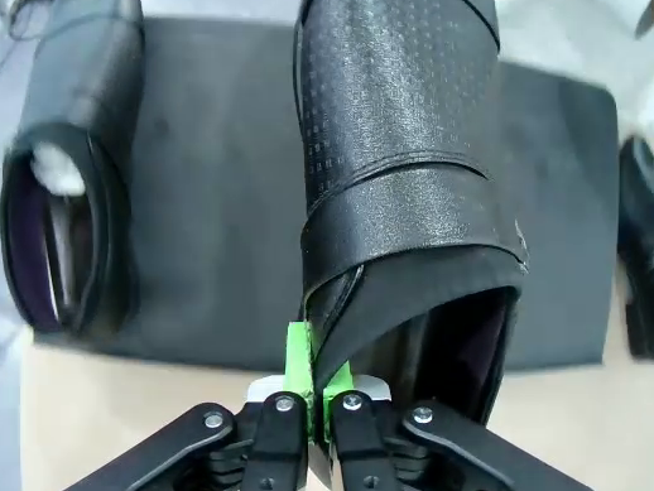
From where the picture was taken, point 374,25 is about 120 mm away.
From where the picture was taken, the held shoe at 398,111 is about 115 mm away.
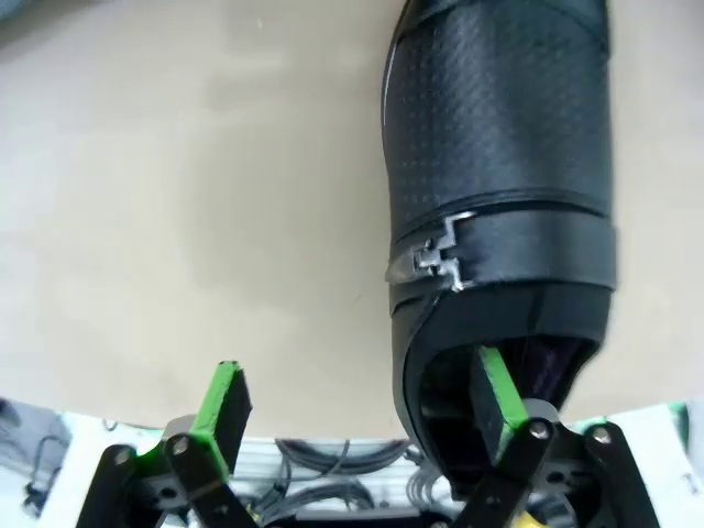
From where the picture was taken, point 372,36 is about 149 mm away.
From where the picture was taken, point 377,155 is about 178 mm away.
